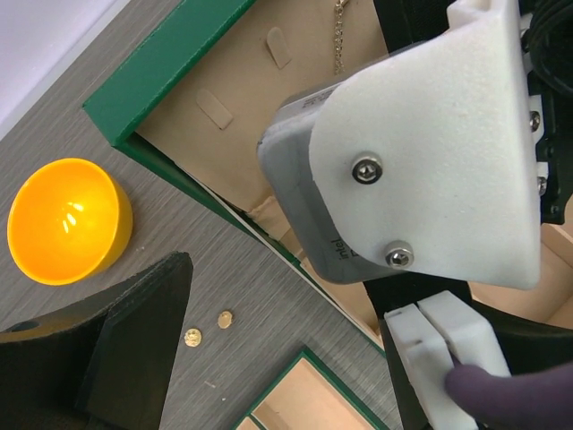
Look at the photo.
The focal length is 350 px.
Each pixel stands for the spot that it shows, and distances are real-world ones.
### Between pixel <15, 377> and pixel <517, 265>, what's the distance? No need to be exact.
about 9 centimeters

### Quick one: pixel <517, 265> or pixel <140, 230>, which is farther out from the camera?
pixel <140, 230>

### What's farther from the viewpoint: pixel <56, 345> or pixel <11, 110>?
pixel <11, 110>

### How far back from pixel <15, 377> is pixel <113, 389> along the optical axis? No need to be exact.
about 3 centimeters

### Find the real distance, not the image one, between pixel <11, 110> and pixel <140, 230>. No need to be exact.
about 24 centimeters

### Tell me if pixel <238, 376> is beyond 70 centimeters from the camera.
no

